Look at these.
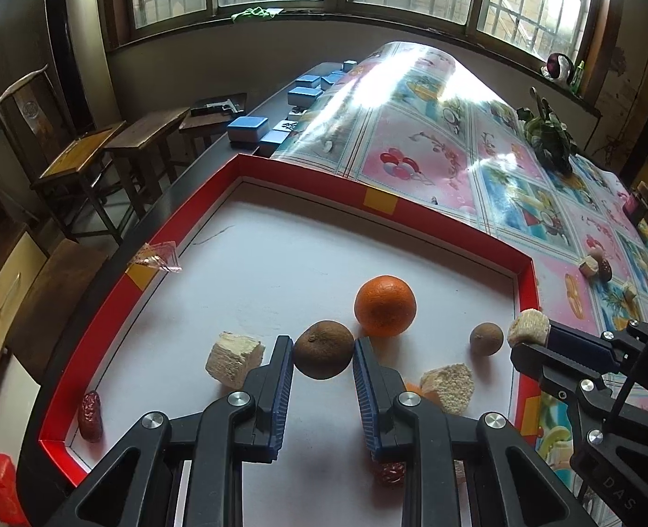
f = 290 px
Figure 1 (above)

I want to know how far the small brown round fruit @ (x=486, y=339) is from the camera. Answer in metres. 0.153 meters
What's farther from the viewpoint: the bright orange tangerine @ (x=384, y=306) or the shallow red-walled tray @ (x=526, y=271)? The shallow red-walled tray
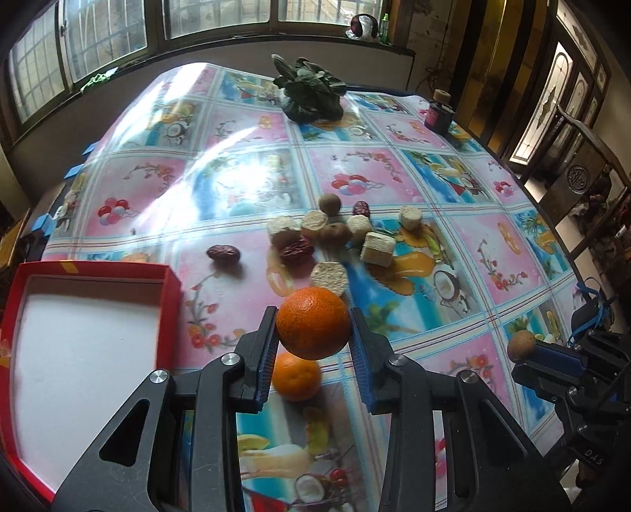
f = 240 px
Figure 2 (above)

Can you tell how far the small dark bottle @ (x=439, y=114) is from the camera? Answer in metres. 0.380 meters
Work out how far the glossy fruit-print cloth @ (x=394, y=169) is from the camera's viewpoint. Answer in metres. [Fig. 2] 0.304 meters
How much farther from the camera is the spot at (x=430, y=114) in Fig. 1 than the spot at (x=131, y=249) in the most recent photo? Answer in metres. 0.121 meters
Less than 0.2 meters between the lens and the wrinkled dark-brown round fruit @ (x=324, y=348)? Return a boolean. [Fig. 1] True
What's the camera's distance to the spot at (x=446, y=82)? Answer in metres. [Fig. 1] 0.380 meters
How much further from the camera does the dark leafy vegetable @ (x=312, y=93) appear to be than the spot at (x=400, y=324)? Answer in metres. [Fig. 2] 0.166 meters
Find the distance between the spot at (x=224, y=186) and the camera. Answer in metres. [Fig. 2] 0.262 meters
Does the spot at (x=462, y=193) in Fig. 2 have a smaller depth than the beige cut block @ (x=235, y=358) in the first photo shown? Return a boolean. False
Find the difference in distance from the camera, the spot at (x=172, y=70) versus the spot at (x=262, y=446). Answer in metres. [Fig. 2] 0.220 meters
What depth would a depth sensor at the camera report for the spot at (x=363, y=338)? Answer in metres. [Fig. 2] 0.094 meters
